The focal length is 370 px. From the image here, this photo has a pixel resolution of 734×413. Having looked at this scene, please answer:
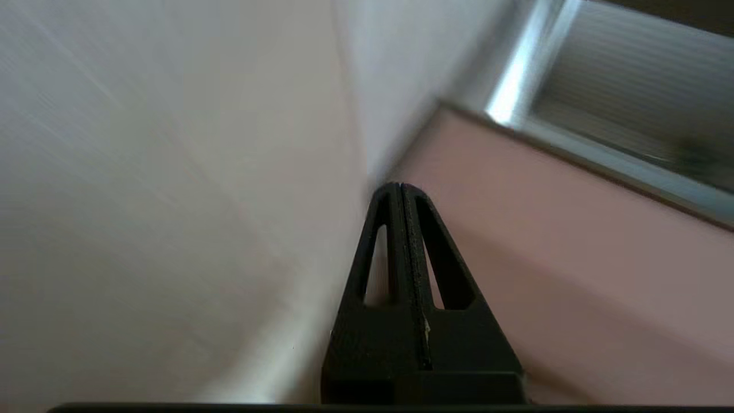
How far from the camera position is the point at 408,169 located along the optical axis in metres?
0.667
